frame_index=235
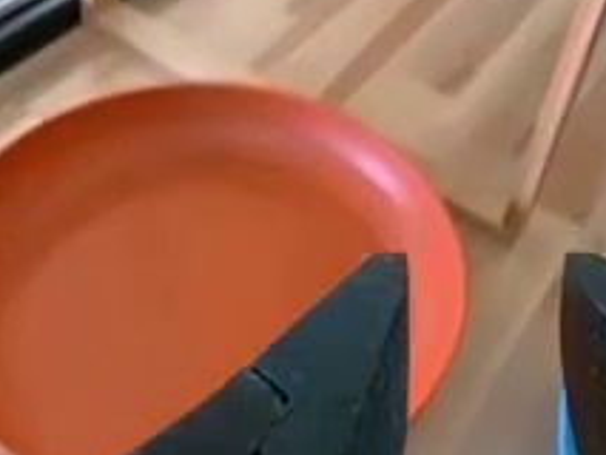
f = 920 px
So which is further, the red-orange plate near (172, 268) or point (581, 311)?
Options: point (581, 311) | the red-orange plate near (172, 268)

the red-orange plate near (172, 268)

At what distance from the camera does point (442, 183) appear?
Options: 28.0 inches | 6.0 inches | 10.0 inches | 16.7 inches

16.7 inches

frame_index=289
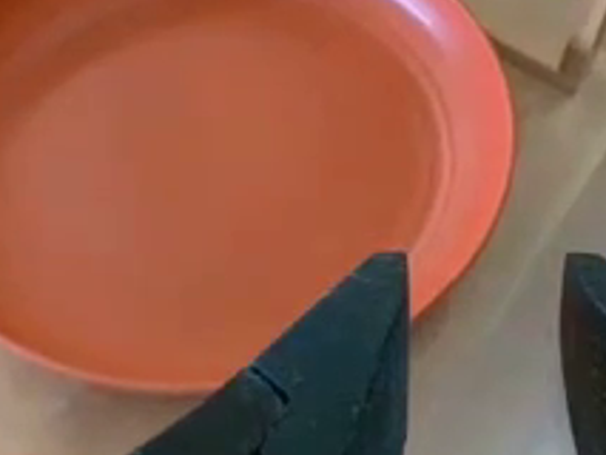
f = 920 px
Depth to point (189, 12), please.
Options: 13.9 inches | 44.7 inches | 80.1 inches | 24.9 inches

13.9 inches

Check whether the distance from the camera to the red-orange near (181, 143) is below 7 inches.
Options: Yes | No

No

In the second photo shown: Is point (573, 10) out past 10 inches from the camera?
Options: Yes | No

Yes

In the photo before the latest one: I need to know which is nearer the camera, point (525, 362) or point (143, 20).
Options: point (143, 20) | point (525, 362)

point (525, 362)

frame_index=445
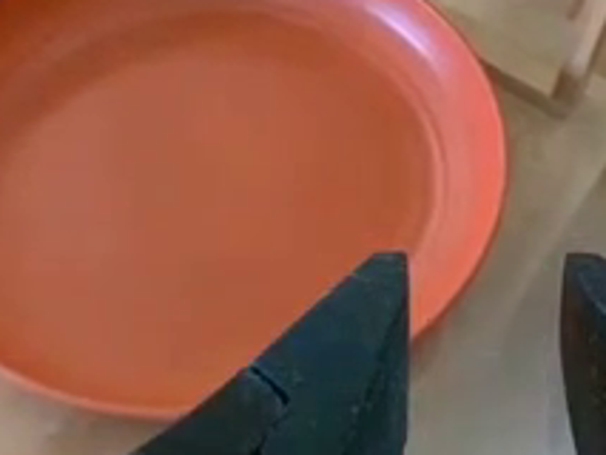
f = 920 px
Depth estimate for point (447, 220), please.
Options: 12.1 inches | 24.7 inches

12.1 inches

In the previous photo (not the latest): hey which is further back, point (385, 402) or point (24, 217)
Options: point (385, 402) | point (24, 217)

point (24, 217)

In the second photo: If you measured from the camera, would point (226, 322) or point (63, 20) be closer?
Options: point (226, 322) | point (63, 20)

point (226, 322)

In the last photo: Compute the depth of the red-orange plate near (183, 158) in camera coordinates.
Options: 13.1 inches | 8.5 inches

13.1 inches

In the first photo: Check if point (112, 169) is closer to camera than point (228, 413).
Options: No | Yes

No

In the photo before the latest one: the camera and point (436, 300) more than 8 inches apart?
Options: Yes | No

Yes

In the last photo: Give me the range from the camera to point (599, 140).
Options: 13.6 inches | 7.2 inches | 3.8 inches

13.6 inches

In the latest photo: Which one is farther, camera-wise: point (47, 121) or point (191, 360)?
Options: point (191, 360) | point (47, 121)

point (47, 121)

